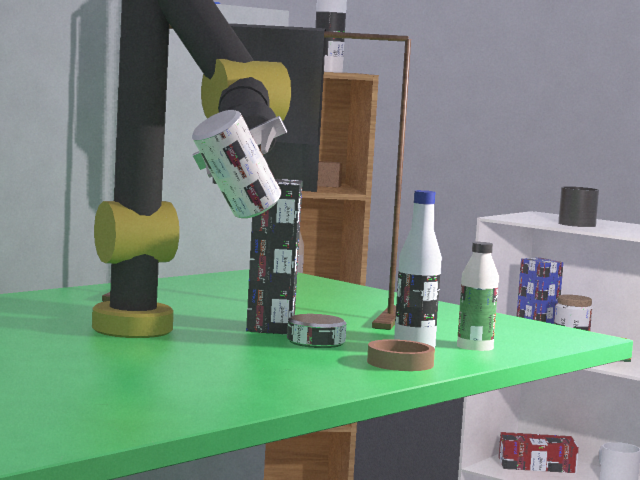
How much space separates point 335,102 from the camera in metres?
3.571

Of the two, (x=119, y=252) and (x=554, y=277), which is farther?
(x=554, y=277)

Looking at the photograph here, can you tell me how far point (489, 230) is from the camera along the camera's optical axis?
10.118ft

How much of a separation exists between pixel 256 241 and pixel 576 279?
4.544 feet

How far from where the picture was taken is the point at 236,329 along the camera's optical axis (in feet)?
6.702

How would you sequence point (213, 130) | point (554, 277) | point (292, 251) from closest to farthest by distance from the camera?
point (213, 130) < point (292, 251) < point (554, 277)

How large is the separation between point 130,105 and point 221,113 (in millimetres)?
288

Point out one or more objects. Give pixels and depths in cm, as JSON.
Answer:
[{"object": "bottle", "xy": [419, 276], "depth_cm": 192.1}]

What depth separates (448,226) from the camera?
238.36 inches

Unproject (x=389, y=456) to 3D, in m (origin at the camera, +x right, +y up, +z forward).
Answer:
(0.216, -0.672, 4.225)

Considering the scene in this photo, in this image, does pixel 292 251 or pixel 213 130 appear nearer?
pixel 213 130

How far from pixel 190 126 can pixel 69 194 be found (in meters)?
0.290

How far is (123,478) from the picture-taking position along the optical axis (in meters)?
2.467

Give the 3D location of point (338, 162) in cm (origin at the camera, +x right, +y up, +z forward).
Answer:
(4.7, 19.9, 349.4)

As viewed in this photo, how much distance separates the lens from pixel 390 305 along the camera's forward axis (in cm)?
217.7

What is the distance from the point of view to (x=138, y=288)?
76.83 inches

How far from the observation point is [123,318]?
6.334 feet

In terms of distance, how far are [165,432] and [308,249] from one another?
2159 millimetres
